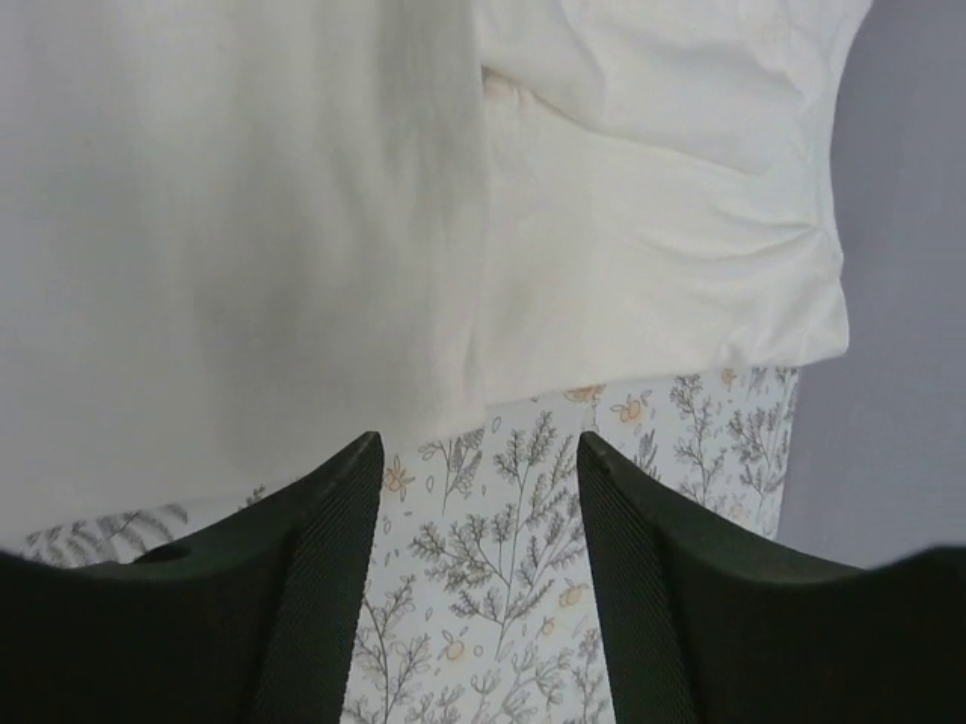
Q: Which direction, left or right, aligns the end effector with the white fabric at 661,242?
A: right
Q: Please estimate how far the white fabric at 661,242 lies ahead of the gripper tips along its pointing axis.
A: 14.0 cm ahead.
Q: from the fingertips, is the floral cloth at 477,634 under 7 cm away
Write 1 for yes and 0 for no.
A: 0
